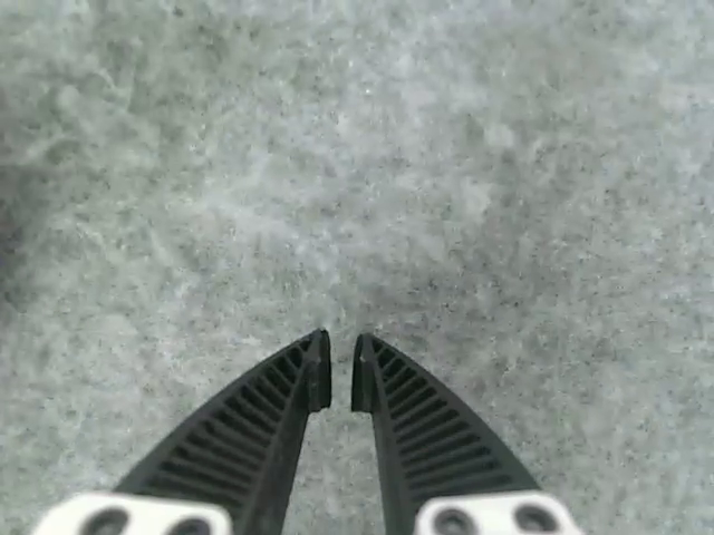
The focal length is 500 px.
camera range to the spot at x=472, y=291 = 16.7 cm
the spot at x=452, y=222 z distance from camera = 16.8 cm
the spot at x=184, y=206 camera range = 16.0 cm
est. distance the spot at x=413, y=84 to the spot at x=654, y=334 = 11.8 cm
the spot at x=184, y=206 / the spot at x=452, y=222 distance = 8.7 cm
